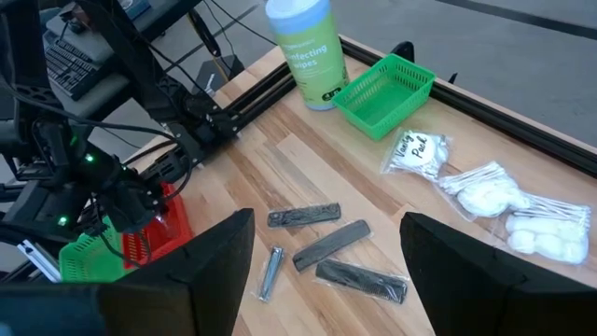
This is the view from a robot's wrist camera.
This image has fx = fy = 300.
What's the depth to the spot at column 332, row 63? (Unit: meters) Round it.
0.55 m
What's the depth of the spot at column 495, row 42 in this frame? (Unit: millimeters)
1767 mm
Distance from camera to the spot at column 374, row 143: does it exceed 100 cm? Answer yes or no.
no
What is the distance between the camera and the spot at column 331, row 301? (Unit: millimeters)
421 mm
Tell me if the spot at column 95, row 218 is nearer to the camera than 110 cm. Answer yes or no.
yes
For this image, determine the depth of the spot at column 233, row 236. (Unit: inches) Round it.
3 in
